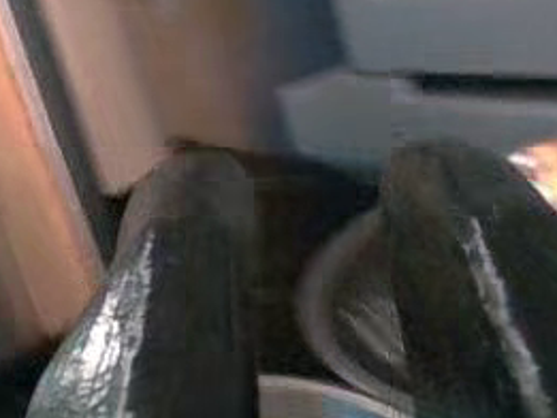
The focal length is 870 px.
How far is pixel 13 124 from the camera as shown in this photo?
348 mm

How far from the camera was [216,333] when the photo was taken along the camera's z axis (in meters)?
0.063

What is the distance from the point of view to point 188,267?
0.068 meters

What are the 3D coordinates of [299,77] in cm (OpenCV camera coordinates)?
(1.3, -8.7, 55.4)

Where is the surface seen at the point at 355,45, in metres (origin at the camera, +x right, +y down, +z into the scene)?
(0.044, -0.098, 0.506)

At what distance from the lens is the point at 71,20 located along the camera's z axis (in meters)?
0.439

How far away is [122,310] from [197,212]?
1.3 centimetres

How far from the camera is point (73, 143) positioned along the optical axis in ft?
1.226

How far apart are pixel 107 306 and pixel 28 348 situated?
32.1 cm

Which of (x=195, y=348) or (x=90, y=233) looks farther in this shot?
(x=90, y=233)

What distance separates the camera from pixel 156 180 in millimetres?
82

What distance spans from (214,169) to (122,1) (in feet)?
1.381

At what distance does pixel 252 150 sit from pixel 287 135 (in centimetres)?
4.2

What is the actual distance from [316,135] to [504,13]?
160 mm

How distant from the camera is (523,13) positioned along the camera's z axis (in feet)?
1.362

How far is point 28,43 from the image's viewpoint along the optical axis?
0.349 meters

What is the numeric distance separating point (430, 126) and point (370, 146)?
49mm

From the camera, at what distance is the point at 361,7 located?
0.491 meters

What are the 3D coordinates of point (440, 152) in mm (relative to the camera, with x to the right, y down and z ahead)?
(16, -6, 89)
